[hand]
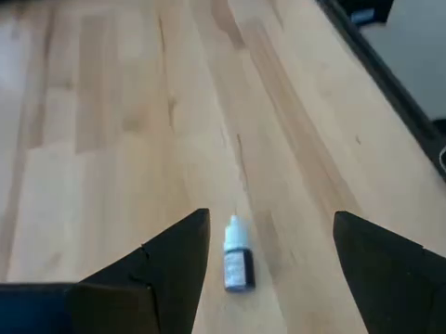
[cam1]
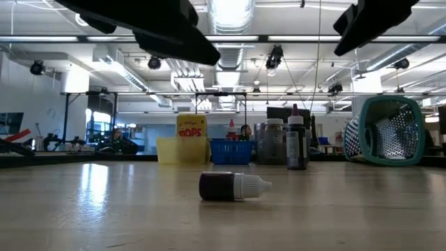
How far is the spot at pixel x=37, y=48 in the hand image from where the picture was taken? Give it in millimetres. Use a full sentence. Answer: The spot at pixel x=37, y=48 in the hand image appears at a camera distance of 366 millimetres.
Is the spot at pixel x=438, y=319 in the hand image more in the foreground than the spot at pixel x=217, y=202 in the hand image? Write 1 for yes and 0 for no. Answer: 1
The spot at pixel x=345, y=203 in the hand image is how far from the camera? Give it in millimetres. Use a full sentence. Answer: The depth of the spot at pixel x=345, y=203 in the hand image is 210 millimetres.
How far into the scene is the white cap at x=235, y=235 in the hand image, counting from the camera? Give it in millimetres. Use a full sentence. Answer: The white cap at x=235, y=235 in the hand image has a depth from the camera of 196 millimetres.
